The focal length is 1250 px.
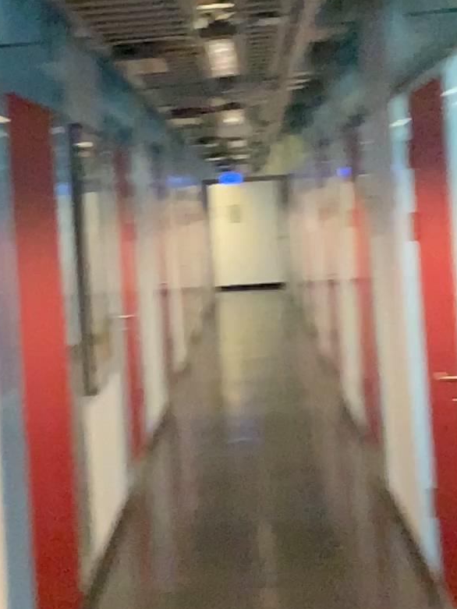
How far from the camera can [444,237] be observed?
3964 mm

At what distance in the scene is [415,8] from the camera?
3758mm

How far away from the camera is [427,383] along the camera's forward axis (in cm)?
447

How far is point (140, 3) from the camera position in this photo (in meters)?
3.71

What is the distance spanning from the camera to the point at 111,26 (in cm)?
418
